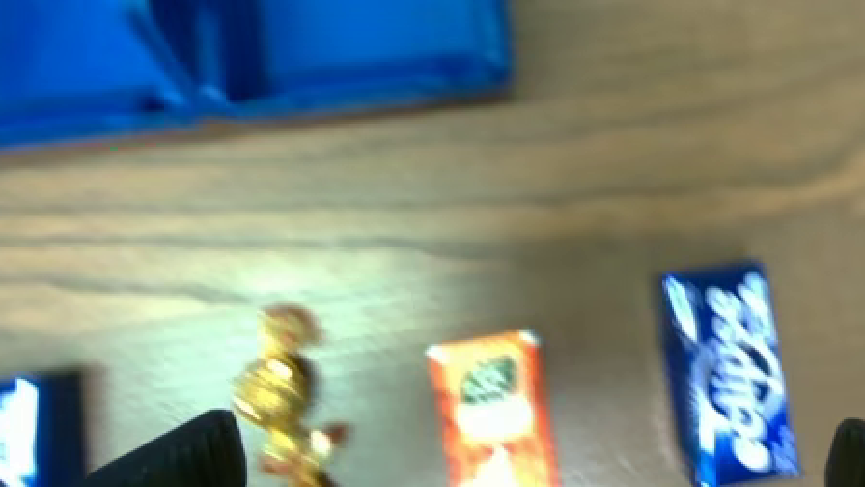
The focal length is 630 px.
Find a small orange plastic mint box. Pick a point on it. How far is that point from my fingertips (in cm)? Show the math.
Where the fingertips would meet: at (522, 457), depth ≈ 9.6 cm
Small orange plastic mint box: at (485, 368), depth ≈ 22.1 cm
Forward = object depth - fingertip depth = 22.1 - 9.6 = 12.5 cm
Right of the fingertips ≈ -1.3 cm
Down from the fingertips ≈ 1.4 cm
Total distance = sqrt(forward^2 + right^2 + down^2) = sqrt(12.5^2 + (-1.3)^2 + 1.4^2) = 12.6 cm
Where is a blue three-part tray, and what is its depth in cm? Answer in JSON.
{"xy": [145, 2], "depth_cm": 16.7}
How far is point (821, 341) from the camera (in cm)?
25.4
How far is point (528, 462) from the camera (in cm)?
21.9
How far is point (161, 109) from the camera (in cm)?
20.8
